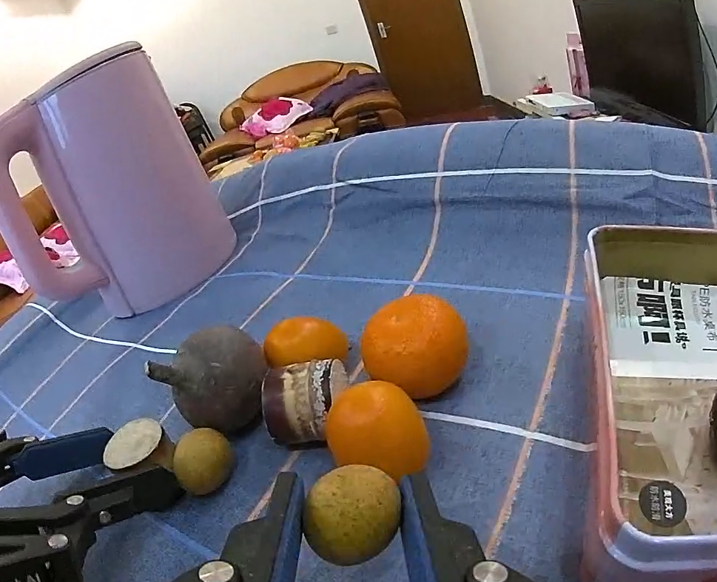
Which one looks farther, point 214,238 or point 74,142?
point 214,238

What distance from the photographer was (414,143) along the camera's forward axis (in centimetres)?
32.7

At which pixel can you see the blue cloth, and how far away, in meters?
(489,213), 0.280 meters

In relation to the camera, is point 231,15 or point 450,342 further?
point 231,15

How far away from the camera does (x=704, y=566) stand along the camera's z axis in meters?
0.068

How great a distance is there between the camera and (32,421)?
0.264m

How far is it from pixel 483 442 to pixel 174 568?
5.28 inches

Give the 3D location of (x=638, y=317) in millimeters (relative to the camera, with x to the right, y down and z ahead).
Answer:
(134, 8, 188)

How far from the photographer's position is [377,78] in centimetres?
338.2

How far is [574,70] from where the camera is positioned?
6.187 feet

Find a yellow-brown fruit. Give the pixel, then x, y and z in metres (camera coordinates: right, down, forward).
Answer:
[351,513], at (-0.002, 0.052, 0.098)

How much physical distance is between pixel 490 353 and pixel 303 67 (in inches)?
157.28

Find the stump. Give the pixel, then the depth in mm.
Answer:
[132, 443], 175 mm

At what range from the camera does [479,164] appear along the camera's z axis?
29.0 centimetres

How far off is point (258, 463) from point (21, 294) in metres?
2.170

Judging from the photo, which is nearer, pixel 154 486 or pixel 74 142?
pixel 154 486

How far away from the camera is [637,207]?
0.744 feet

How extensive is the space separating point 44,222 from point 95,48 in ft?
8.201

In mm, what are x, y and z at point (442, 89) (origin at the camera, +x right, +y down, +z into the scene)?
(792, -1954, 4016)

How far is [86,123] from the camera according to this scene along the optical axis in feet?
0.920
